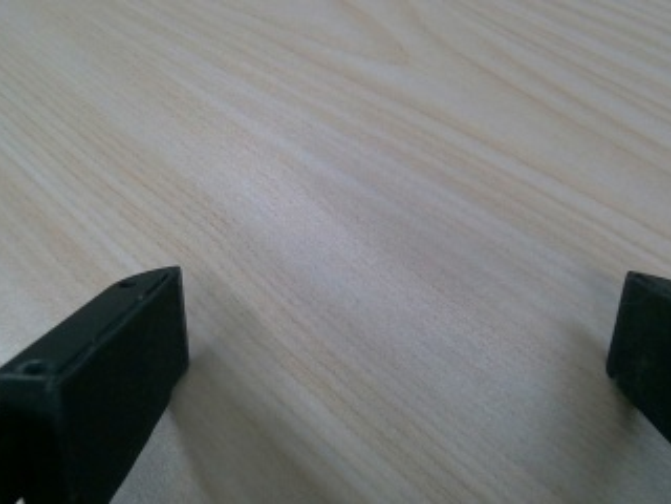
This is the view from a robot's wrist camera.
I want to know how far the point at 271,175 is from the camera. 4.8 in.
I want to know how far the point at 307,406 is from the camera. 3.7 in.
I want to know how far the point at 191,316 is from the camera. 4.1 in.
